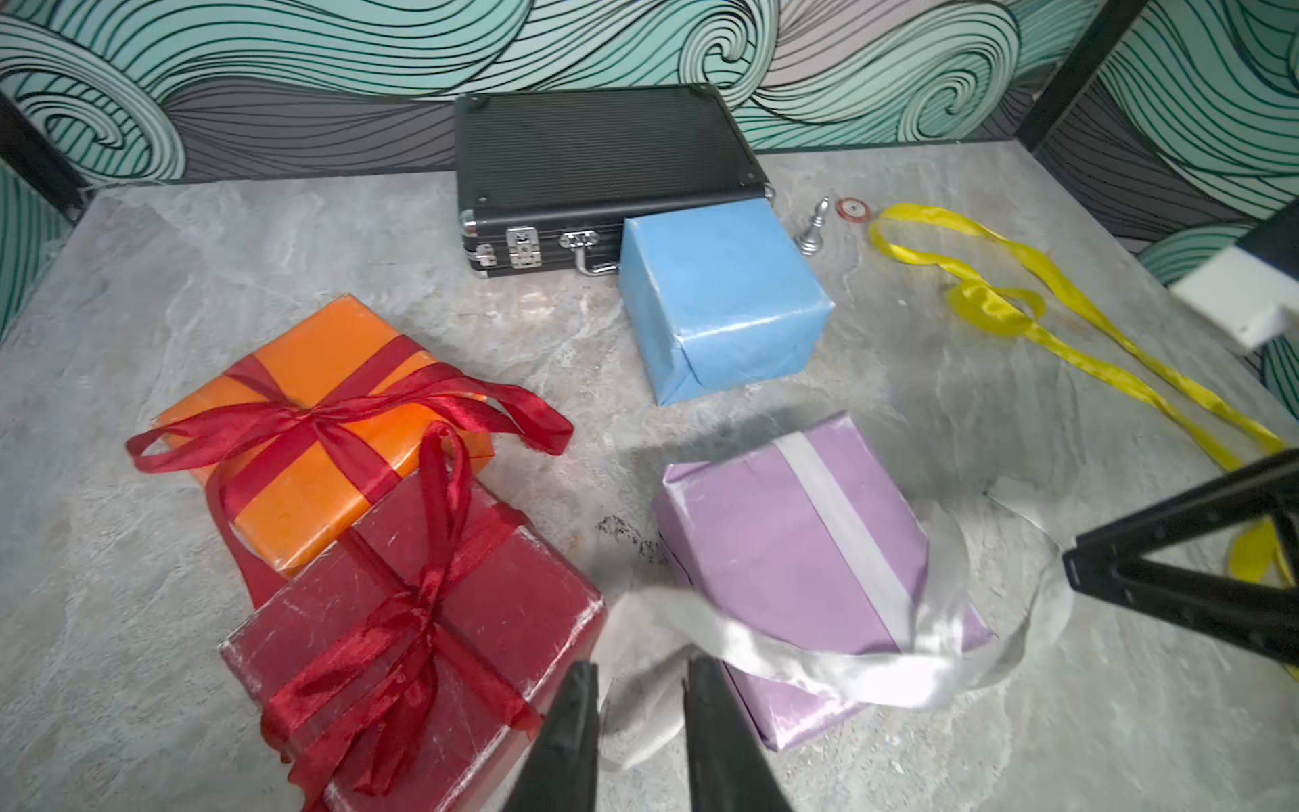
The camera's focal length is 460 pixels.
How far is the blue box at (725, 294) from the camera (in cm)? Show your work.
Real size ≈ 14.3 cm
Edge pixels: (704, 207), (747, 382)
Size in pixels = √((747 - 704)² + (382 - 207)²) = 180 px
Depth = focal length × real size / size in pixels = 460 × 14.3 / 180 = 36.5 cm
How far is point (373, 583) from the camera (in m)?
0.228
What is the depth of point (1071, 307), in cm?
47.8
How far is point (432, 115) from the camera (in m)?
0.512
